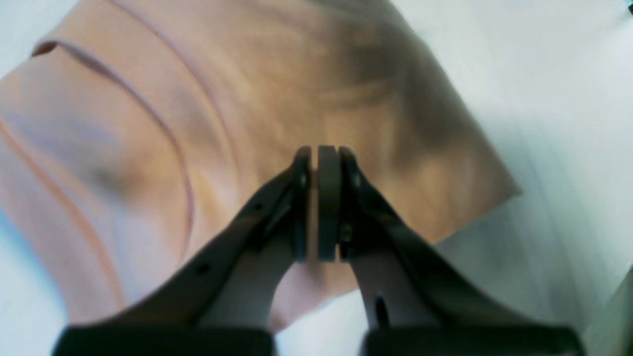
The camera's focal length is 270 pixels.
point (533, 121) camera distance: 0.201 m
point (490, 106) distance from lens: 0.196 m
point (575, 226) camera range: 0.190 m
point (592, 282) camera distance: 0.184 m
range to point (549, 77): 0.211 m
